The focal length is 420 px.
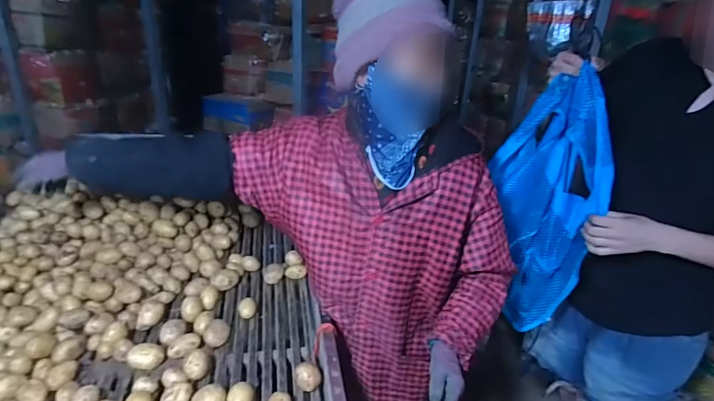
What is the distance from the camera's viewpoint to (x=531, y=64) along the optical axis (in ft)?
7.083

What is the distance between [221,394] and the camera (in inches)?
30.09

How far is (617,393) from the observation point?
101.9cm

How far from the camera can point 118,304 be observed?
0.952 meters

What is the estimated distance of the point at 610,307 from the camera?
1.007 m

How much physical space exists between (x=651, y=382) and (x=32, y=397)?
128.8 centimetres

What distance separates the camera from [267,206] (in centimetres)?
85.9

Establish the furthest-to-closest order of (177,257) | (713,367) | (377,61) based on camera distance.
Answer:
1. (713,367)
2. (177,257)
3. (377,61)

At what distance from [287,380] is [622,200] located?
0.924 m

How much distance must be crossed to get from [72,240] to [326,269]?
0.689 meters

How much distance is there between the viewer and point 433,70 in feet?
2.291

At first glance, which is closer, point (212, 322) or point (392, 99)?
point (392, 99)

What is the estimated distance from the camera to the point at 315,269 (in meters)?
0.840

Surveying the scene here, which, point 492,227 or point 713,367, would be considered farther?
point 713,367

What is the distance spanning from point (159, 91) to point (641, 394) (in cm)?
233.0

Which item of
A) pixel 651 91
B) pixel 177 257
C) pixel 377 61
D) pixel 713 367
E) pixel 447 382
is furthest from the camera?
pixel 713 367

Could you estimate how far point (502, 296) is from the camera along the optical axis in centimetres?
86.4

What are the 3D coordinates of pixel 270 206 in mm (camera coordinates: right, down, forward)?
(-176, 13, 856)

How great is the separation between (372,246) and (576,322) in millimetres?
702

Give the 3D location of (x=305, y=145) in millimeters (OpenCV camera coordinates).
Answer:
(-100, -107, 814)

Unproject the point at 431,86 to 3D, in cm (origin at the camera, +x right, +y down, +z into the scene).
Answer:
(12.5, -19.2, 70.5)

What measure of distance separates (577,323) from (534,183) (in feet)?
1.433

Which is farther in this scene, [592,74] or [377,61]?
[592,74]
